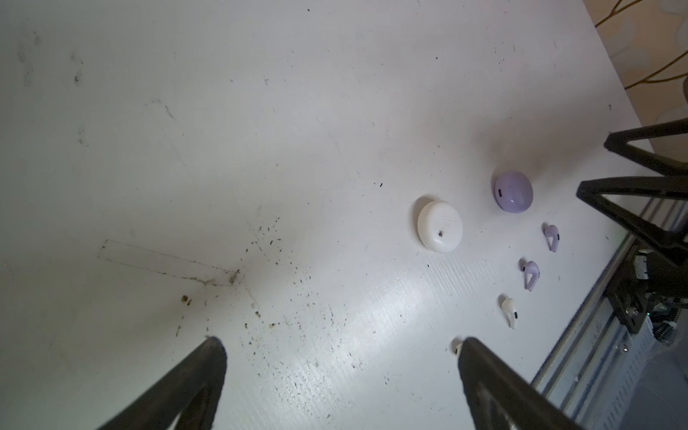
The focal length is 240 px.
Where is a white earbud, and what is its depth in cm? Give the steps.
Location: (507, 305)
Opposite edges: (506, 298), (513, 328)
Apparent size = √((513 − 506)² + (328 − 298)²) = 31 px
True size ≈ 3.2 cm
Depth = focal length × true size ÷ apparent size = 240 × 3.2 ÷ 31 = 24.8 cm
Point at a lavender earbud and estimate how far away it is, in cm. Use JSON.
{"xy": [550, 232], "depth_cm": 31.2}
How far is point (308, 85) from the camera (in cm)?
22.4
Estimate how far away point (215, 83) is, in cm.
19.5
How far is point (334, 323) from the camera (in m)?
0.198
